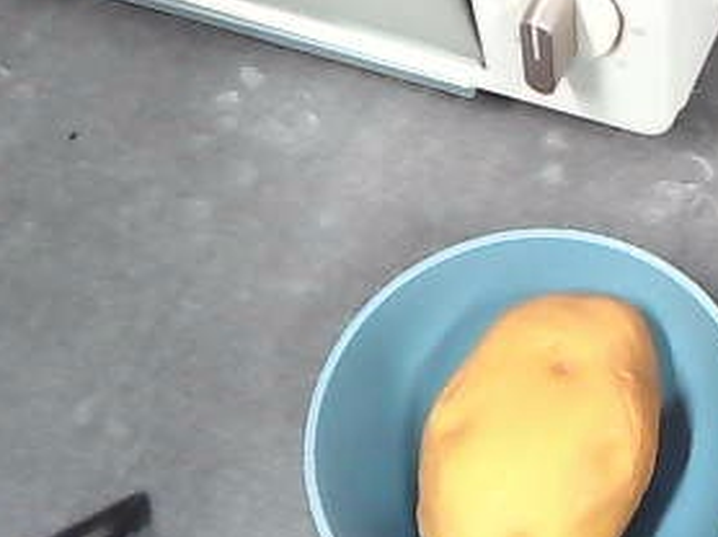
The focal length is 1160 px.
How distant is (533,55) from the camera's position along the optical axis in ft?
1.077

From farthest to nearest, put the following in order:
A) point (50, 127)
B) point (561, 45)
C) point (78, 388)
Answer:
point (50, 127)
point (78, 388)
point (561, 45)

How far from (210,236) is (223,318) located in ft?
0.112

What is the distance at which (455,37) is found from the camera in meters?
0.379

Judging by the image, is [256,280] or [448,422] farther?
[256,280]

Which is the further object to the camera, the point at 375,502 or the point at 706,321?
the point at 375,502

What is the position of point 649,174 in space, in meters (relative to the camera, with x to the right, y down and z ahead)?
(0.100, -0.033, 0.394)

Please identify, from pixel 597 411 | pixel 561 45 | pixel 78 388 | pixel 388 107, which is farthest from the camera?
pixel 388 107

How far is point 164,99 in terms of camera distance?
0.458 meters

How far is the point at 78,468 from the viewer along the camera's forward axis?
38.9 centimetres

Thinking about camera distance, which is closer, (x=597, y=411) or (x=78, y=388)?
(x=597, y=411)

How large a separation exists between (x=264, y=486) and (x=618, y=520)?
0.121 metres

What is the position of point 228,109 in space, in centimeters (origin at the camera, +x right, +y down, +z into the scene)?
(-4.8, -5.9, 44.9)

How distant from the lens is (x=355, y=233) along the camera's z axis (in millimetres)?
409

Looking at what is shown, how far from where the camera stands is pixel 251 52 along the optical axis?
1.510 feet

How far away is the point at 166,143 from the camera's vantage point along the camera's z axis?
447 mm

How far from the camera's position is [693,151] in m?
0.393

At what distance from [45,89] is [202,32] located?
0.209 feet

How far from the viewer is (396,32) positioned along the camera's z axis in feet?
1.293

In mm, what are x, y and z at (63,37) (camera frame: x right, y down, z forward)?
(-115, -91, 485)

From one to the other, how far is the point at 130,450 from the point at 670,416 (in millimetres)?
173

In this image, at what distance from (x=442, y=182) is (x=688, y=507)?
14.8 centimetres

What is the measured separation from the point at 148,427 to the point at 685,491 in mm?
174
